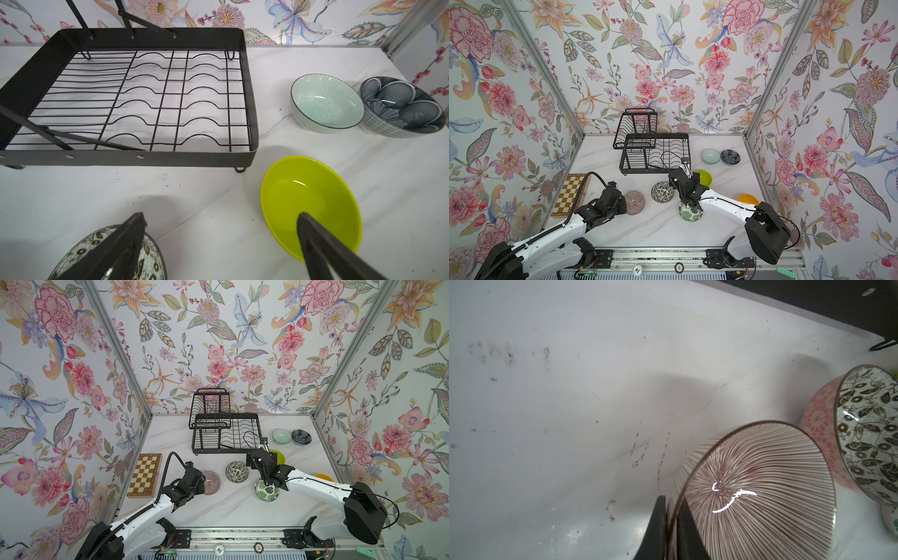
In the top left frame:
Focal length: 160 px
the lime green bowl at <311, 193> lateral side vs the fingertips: right
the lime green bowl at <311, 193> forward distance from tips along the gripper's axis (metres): 0.102
